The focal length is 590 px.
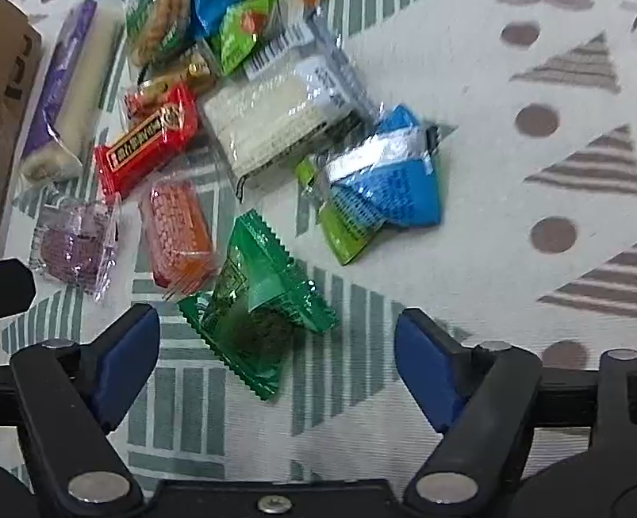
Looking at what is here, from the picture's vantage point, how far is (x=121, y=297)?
27.0 centimetres

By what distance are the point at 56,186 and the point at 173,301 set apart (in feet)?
0.36

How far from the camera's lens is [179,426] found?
0.797 feet

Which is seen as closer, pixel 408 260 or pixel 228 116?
pixel 408 260

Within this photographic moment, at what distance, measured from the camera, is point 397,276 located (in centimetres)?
22.6

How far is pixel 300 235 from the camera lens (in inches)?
9.75

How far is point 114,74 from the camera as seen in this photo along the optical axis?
318 mm

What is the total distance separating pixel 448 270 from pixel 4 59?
286mm

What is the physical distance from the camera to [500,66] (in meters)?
0.23

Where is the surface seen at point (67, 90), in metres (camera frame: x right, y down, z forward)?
(-0.137, -0.089, 0.293)

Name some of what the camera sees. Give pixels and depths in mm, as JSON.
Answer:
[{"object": "green packet", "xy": [259, 303], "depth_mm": 207}, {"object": "blue packet", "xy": [385, 176], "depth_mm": 216}]

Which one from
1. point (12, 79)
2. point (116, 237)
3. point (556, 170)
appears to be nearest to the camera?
point (556, 170)

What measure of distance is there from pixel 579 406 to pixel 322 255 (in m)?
0.16

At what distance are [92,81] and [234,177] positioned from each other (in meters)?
0.13

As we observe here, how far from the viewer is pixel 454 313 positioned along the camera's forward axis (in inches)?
8.40

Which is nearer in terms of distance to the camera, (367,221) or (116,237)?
(367,221)

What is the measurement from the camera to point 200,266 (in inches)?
9.81

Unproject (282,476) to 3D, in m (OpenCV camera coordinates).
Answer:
(-0.013, 0.085, 0.220)
